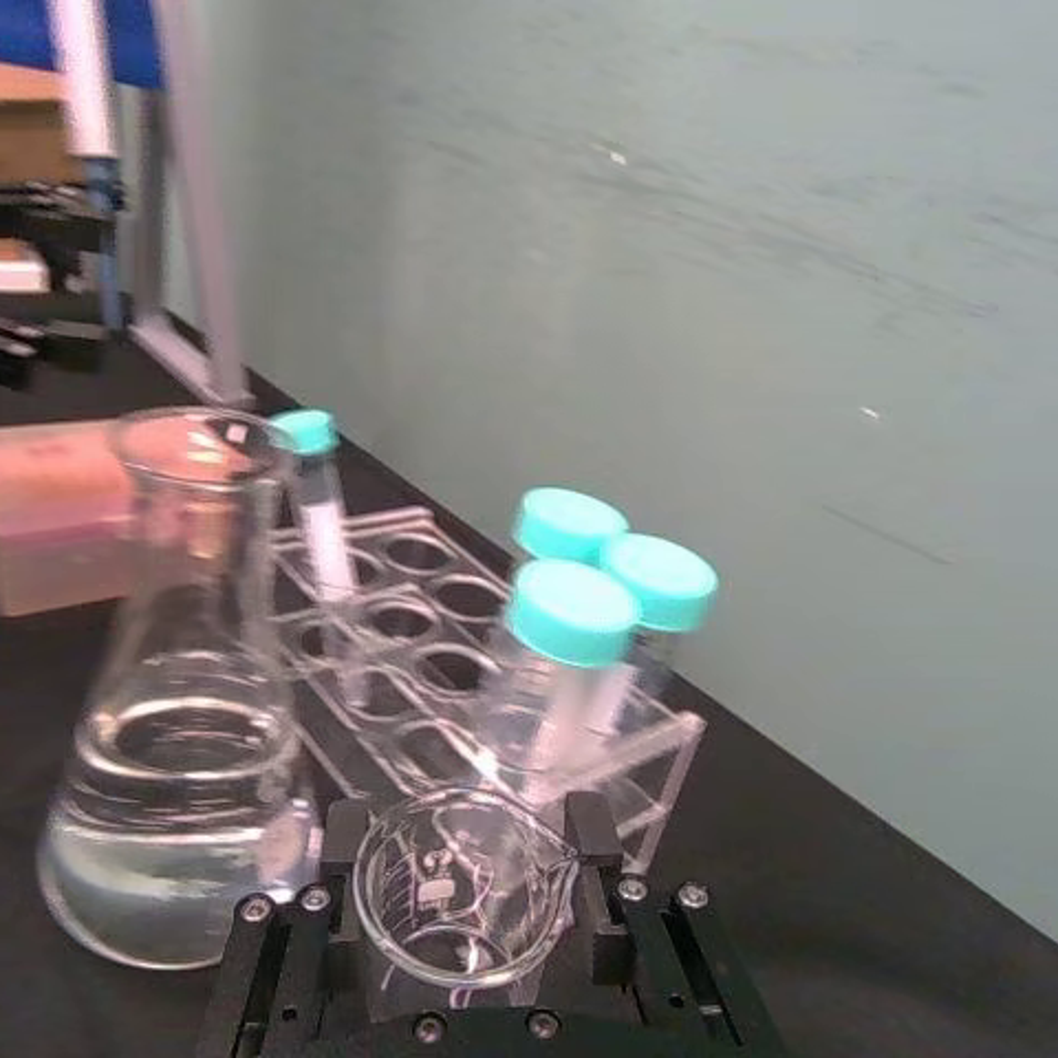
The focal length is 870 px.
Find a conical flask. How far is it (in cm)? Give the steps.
Location: (181, 810)
Opposite edges: (166, 965), (211, 410)
Span in pixels = √((211 − 166)² + (965 − 410)²) = 557 px
Real span ≈ 15.6 cm
Distance = focal length × real span ÷ span in pixels = 870 × 15.6 ÷ 557 = 24.4 cm
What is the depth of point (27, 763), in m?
0.30
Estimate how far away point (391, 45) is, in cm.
104.7
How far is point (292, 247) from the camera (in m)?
1.31
